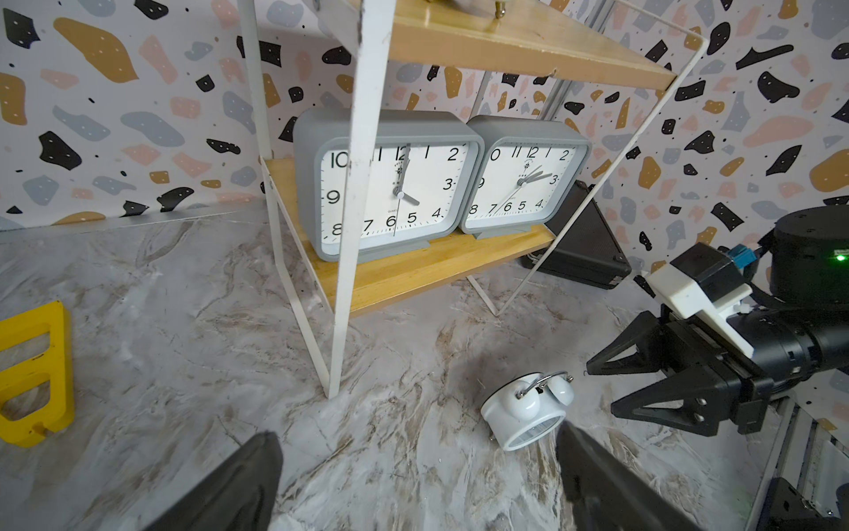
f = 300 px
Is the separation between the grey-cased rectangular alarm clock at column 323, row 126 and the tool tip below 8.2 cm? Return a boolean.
False

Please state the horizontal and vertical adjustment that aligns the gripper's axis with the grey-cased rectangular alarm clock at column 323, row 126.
6.0 cm left and 8.2 cm up

